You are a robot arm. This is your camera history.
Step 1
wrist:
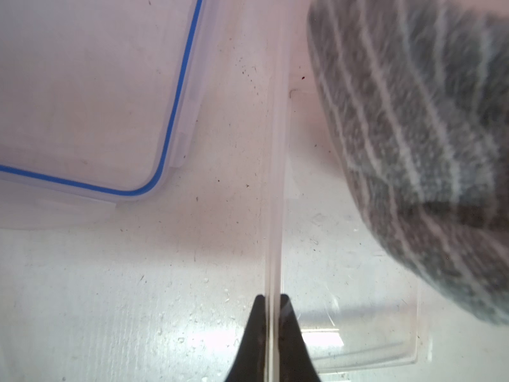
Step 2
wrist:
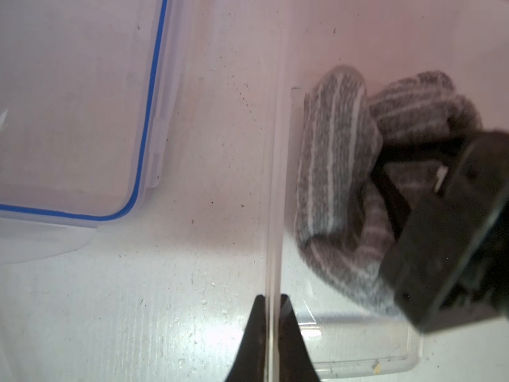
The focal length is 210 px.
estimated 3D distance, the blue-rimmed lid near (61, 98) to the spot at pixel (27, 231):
0.080 meters
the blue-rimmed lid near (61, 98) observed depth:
0.144 meters
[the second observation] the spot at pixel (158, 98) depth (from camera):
0.150 meters
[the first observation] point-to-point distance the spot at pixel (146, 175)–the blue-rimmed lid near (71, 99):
0.062 meters
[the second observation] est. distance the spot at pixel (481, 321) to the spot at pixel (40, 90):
0.254 meters
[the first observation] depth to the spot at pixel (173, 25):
0.151 meters
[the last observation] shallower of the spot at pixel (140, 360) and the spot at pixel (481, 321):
the spot at pixel (481, 321)
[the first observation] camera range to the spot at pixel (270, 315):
0.093 meters
